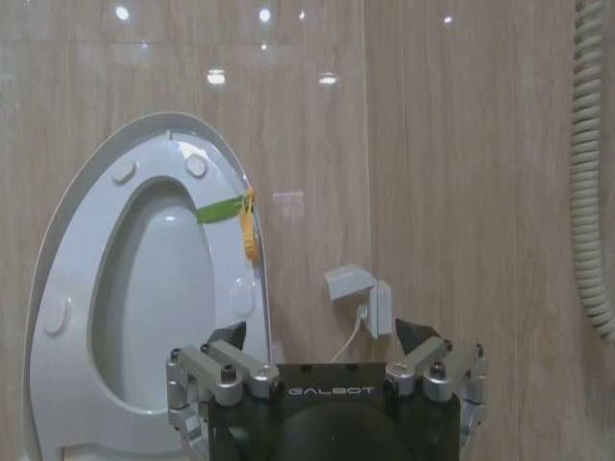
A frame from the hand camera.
### More than 20 inches between the camera and pixel <178, 91>?
Yes

### quick q: pixel <576, 366> under 25 inches from the cam?
Yes

### Compute the depth of pixel <124, 140> in camera coordinates. Answer in inches. Tell me briefly.
The depth of pixel <124, 140> is 23.8 inches.

